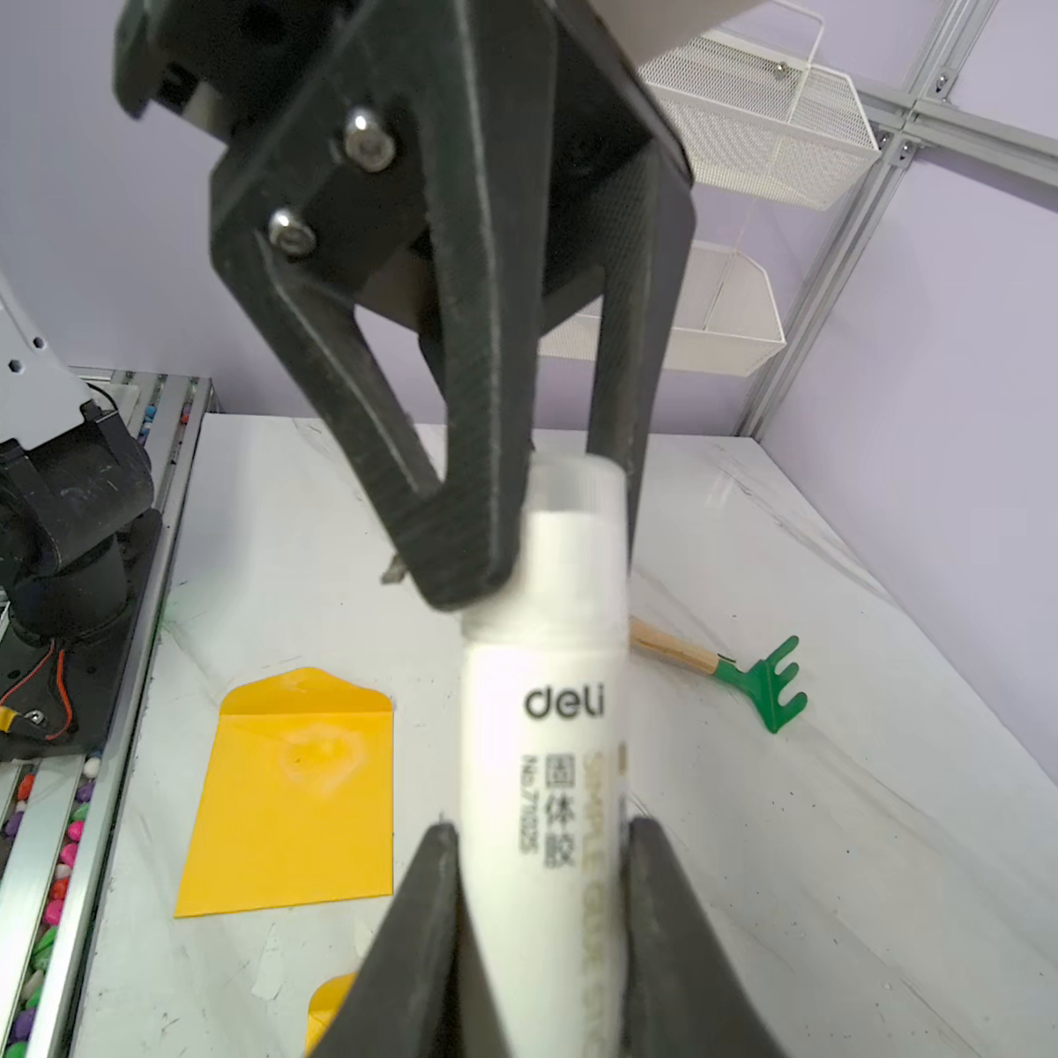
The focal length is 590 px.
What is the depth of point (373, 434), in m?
0.088
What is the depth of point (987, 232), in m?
0.607
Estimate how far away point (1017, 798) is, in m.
0.497
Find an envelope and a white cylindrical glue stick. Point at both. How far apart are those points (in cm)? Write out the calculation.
Envelope: pixel (292, 843), depth: about 34.5 cm
White cylindrical glue stick: pixel (544, 953), depth: about 7.2 cm
Offset in the image plane: about 19.2 cm
Depth offset = 34.5 - 7.2 = 27.3 cm
Total distance = sqrt(offset in the image plane^2 + depth offset^2) = sqrt(19.2^2 + 27.3^2) = 33.4 cm
